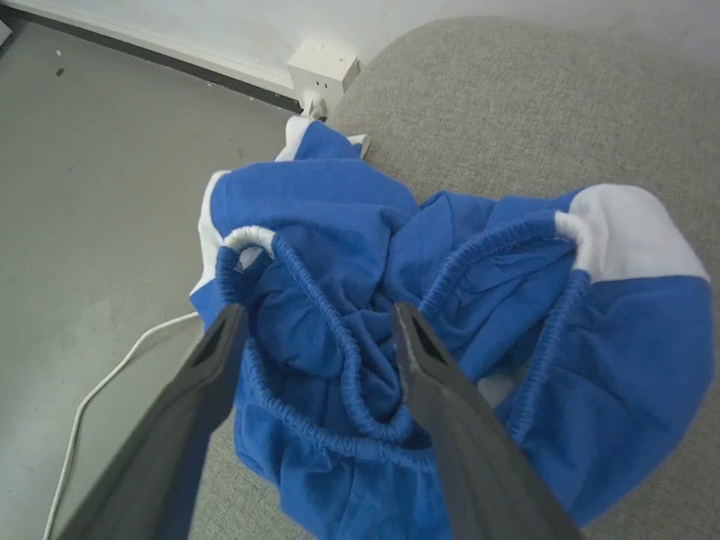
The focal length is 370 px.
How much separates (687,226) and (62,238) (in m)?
0.95

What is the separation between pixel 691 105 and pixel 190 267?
0.69 m

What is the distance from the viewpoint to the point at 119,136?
0.80m

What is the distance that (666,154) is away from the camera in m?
0.22

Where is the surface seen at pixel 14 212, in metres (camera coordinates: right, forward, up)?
(-0.749, 0.717, 0.124)

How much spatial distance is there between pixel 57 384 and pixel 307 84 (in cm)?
66.8

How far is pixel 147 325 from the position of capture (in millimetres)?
598

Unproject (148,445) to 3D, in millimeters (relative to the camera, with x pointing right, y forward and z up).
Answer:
(-36, 59, -30)

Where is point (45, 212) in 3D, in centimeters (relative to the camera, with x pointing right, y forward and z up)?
(-69.7, 74.4, 12.7)

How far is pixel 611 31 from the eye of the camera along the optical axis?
0.31 metres

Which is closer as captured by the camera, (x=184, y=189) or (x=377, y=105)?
(x=377, y=105)

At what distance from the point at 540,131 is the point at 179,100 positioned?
835mm

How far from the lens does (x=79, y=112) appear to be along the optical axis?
0.85 m

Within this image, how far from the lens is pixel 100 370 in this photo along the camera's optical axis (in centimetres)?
58.0

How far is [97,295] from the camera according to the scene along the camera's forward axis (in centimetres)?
63.5

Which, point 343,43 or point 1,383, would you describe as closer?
point 343,43

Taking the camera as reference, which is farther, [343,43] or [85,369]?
[85,369]

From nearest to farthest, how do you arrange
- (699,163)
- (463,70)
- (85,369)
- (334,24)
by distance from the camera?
(699,163) → (463,70) → (334,24) → (85,369)

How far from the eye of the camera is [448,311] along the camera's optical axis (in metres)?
0.16

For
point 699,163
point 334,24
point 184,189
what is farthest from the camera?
point 184,189

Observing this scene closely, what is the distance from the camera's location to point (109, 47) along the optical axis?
2.952ft

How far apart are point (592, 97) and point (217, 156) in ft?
2.27

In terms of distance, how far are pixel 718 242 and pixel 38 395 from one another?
0.86 metres
